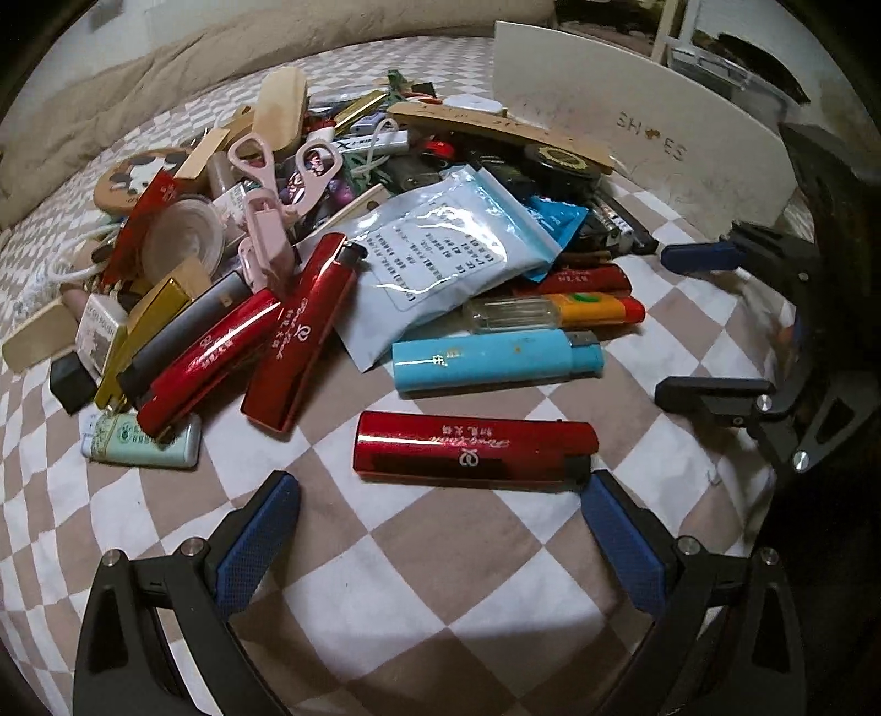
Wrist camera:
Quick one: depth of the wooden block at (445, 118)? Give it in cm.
18.1 cm

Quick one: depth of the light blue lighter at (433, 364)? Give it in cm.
11.8 cm

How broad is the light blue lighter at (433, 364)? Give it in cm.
1.8 cm

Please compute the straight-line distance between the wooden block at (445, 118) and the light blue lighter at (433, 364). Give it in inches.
7.2 in

